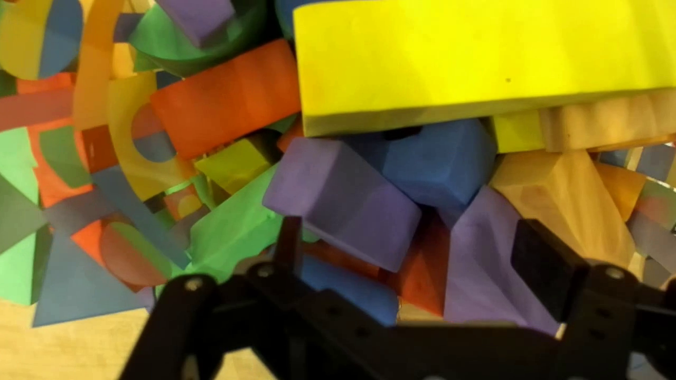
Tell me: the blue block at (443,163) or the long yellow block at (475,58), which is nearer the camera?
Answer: the long yellow block
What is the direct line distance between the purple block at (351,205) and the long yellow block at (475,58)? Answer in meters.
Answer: 0.079 meters
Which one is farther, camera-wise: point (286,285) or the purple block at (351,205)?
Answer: the purple block at (351,205)
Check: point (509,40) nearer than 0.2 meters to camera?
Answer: yep
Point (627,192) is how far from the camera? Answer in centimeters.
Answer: 20.5 centimeters
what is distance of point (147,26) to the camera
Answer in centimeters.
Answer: 18.0 centimeters
